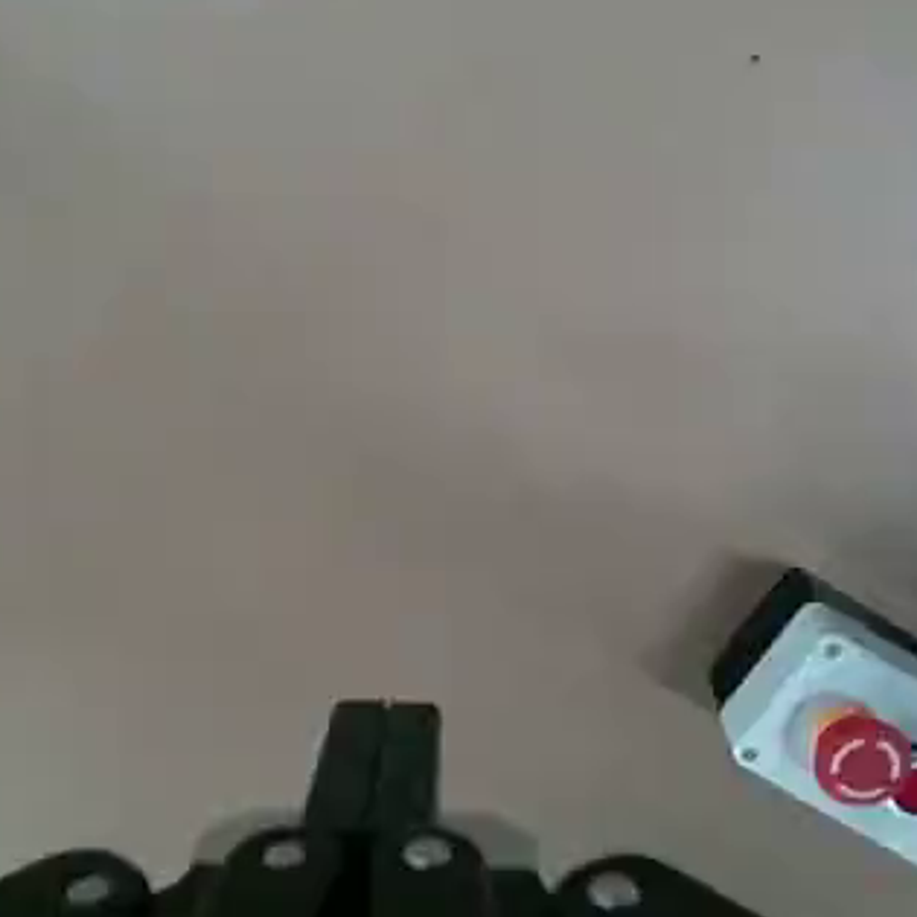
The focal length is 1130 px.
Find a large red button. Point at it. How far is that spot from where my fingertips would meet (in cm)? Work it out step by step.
Where the fingertips would meet: at (390, 764), depth ≈ 15.6 cm
Large red button: at (863, 752), depth ≈ 44.7 cm
Ahead = object depth - fingertip depth = 44.7 - 15.6 = 29.1 cm
Right of the fingertips ≈ 17.2 cm
Down from the fingertips ≈ 9.1 cm
Total distance = √(ahead² + right² + down²) = √(29.1² + 17.2² + 9.1²) = 35.0 cm
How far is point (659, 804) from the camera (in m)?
0.557
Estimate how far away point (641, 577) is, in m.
0.523
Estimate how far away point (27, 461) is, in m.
0.520
